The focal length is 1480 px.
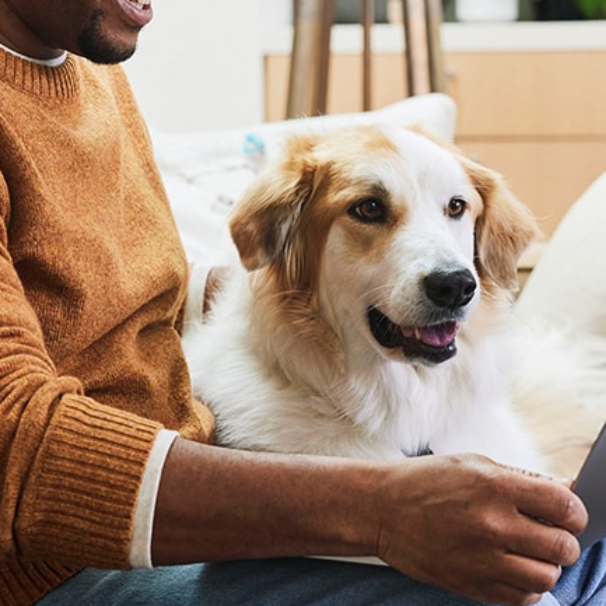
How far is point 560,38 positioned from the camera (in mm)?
4127

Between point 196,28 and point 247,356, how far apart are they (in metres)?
1.88

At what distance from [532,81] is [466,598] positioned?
126 inches

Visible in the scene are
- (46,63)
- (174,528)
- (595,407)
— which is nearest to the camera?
(174,528)

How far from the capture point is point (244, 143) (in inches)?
85.7

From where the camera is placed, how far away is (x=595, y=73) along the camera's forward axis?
163 inches

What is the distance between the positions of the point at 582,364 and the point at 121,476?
1182mm

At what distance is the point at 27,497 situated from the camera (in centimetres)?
100

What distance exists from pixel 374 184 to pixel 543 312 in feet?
2.71

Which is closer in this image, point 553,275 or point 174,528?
point 174,528

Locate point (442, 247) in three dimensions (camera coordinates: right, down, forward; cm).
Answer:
(13, -5, 139)

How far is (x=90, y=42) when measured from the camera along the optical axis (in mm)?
1227

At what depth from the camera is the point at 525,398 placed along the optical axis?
196cm

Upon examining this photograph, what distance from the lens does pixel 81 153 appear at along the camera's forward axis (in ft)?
4.07

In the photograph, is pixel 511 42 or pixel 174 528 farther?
pixel 511 42

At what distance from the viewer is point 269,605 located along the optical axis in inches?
44.9

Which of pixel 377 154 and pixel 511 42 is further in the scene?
pixel 511 42

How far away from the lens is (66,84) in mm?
1267

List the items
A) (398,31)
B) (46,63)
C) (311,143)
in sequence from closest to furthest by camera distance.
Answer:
1. (46,63)
2. (311,143)
3. (398,31)

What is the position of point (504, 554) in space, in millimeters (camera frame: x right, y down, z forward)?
(136, 170, 1019)

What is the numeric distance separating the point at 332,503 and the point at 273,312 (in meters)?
0.47

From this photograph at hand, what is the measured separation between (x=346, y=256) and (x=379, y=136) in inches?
5.2

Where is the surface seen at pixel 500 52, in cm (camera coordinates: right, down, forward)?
(56, -71, 415)
